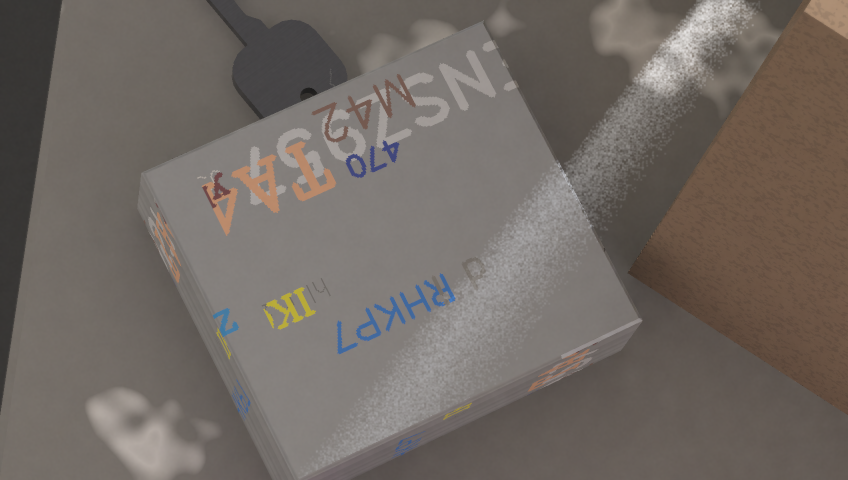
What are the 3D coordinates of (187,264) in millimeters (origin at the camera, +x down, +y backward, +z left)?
(5, -675, 49)

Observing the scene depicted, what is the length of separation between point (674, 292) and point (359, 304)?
0.248ft

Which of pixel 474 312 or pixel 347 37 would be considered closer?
pixel 474 312

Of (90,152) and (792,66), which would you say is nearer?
(792,66)

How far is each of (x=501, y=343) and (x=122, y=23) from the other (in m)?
0.116

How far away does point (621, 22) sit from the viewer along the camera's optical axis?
28.76 inches

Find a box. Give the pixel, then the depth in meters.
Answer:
(386,260), 0.679 meters

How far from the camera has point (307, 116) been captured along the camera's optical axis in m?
0.686

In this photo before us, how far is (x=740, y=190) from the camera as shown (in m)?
0.636

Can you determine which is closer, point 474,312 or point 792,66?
point 792,66

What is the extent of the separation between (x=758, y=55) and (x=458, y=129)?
83mm

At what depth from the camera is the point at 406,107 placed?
68.9 centimetres

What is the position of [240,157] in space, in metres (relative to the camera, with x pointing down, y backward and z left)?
(-0.017, -0.682, 0.039)

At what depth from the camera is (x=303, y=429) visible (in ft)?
2.189

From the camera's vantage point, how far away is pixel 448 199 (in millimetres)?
684

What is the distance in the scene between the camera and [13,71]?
1.608 meters

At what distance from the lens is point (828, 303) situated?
2.169 feet

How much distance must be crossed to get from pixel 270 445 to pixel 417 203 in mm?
60
